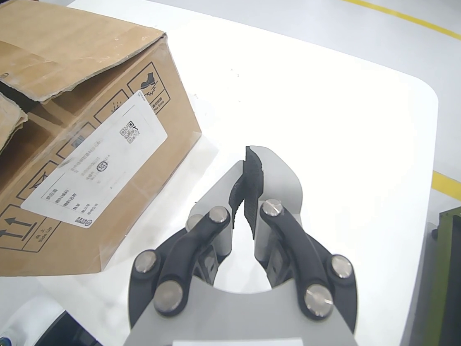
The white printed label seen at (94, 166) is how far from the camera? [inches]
It's roughly 6.9 in from the lens.
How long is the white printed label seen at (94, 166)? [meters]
It's about 0.128 m long.
